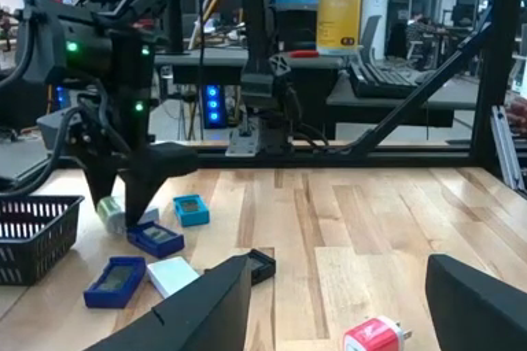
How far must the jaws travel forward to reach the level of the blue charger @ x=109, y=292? approx. 234 millimeters
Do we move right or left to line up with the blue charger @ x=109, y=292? left
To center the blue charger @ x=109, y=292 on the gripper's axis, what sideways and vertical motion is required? left: 177 millimeters / down: 157 millimeters
